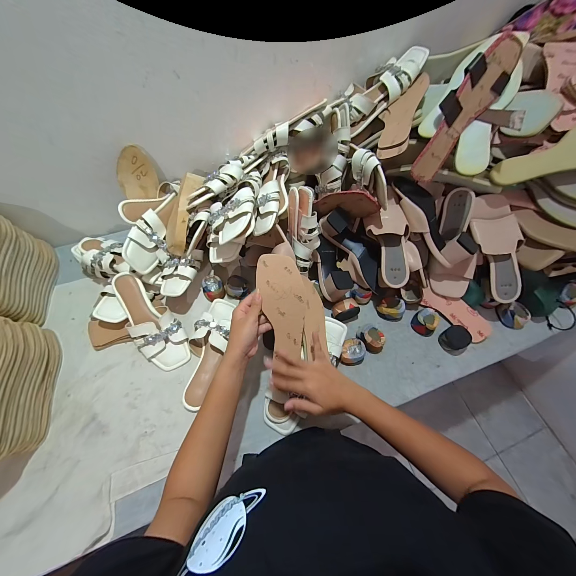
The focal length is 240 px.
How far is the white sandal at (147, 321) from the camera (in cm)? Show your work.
Edges: (111, 281), (189, 361)
Physical size ≈ 24.8 cm
Size in pixels = √((189 - 111)² + (361 - 281)²) = 112 px
Depth = focal length · physical size / size in pixels = 240 · 24.8 / 112 = 53.1 cm
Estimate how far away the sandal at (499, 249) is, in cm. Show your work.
Edges: (481, 195), (516, 300)
Physical size ≈ 24.4 cm
Size in pixels = √((516 - 481)² + (300 - 195)²) = 111 px
Depth = focal length · physical size / size in pixels = 240 · 24.4 / 111 = 52.8 cm
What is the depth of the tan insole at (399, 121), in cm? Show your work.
Edges: (421, 74), (391, 158)
Physical size ≈ 19.3 cm
Size in pixels = √((421 - 391)² + (158 - 74)²) = 89 px
Depth = focal length · physical size / size in pixels = 240 · 19.3 / 89 = 52.0 cm
